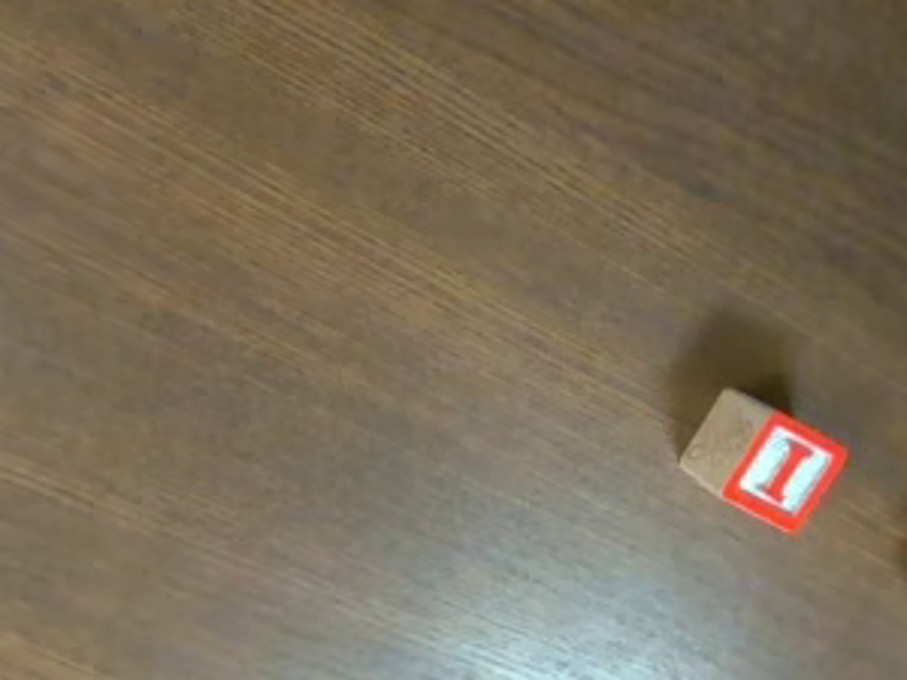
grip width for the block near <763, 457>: 4.2 centimetres
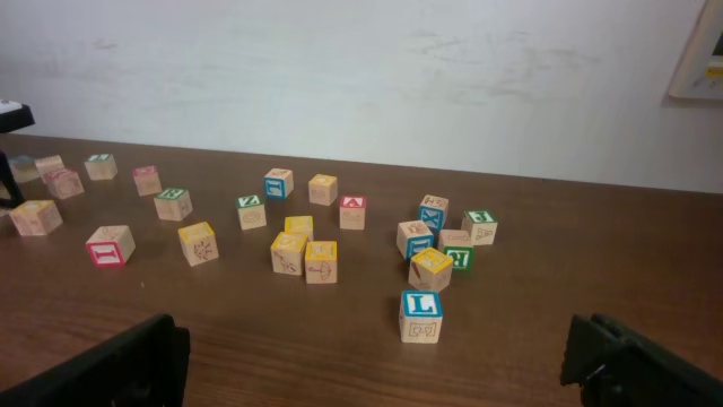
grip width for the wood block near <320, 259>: 3.0 centimetres
